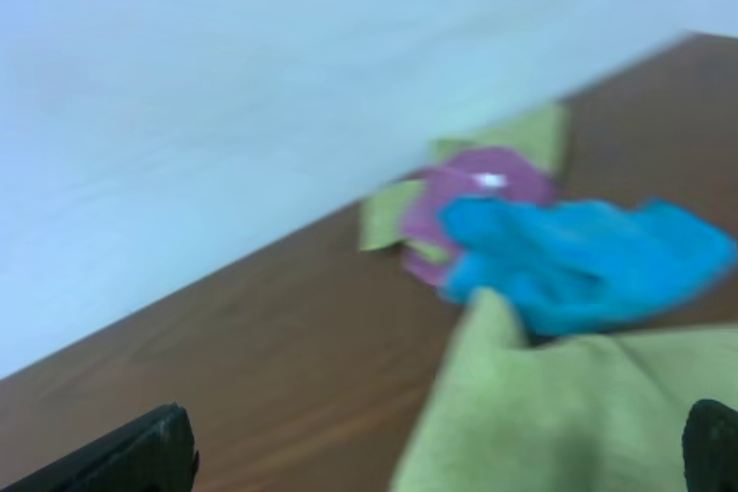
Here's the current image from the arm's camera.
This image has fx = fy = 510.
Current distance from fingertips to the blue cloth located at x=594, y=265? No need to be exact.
The gap between the jaw tips and the blue cloth located at x=594, y=265 is about 11 inches.
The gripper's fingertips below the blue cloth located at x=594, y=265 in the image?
Yes.
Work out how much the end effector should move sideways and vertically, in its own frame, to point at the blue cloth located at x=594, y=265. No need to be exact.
In the gripper frame, pointing the fingers straight at the blue cloth located at x=594, y=265 calls for a shift of 4 inches right and 3 inches down.
